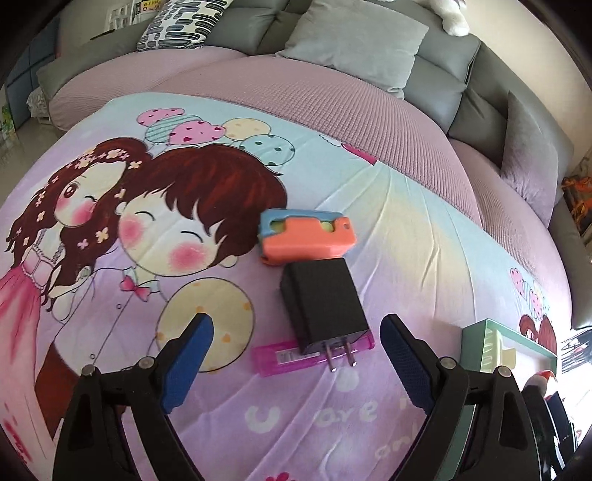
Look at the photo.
foreground pick, pixel (x=309, y=99) vs the translucent pink lighter located at (x=278, y=357) - The translucent pink lighter located at (x=278, y=357).
Euclidean distance the translucent pink lighter located at (x=278, y=357) to the matte black charger located at (x=322, y=303) - 1.7 in.
pixel (x=324, y=124) distance from lens - 11.9 in.
more distant of pixel (x=456, y=356) / the matte black charger located at (x=322, y=303) - Pixel (x=456, y=356).
estimated depth of the cartoon-printed bedsheet located at (x=111, y=296) - 4.7 in.
pixel (x=164, y=110) distance to camera - 8.9 in.
pixel (x=324, y=144) compared to pixel (x=252, y=342), nearer - Pixel (x=252, y=342).
